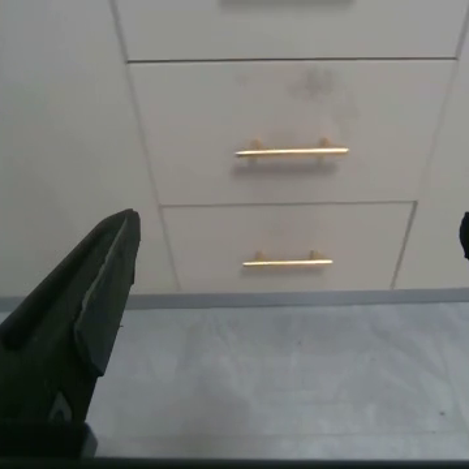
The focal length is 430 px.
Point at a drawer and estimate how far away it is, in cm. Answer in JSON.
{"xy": [353, 233], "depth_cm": 69.2}
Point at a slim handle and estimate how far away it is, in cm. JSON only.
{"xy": [315, 261], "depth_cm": 71.1}
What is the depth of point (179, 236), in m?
0.686
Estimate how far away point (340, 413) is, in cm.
71.0
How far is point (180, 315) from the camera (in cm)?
86.1
